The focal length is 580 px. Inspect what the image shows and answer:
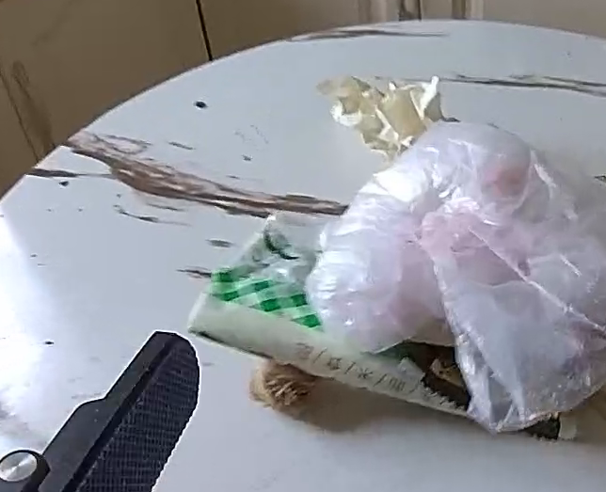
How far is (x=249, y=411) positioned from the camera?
0.218m

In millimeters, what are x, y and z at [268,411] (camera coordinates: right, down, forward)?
(-15, 63, 217)

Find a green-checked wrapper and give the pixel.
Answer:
(268, 300)

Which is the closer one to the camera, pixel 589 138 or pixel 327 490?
pixel 327 490

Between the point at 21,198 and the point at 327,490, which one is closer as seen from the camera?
the point at 327,490

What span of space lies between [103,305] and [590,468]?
220 millimetres

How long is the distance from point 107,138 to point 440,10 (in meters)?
0.726

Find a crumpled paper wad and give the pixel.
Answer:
[385, 106]

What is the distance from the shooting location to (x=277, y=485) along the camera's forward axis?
0.637ft

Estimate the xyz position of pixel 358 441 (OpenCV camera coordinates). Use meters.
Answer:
(0.017, 0.070, 0.201)

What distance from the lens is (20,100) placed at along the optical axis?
2.471ft

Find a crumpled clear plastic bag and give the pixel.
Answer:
[502,261]

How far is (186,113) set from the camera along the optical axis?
389mm

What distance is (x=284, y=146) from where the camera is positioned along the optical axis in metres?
0.341

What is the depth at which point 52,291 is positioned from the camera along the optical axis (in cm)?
28.1

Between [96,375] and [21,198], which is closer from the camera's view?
[96,375]

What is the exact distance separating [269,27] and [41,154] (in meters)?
0.510

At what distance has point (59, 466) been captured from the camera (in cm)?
7.8

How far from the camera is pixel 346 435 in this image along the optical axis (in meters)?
0.204

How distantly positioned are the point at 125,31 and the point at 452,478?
3.052 ft
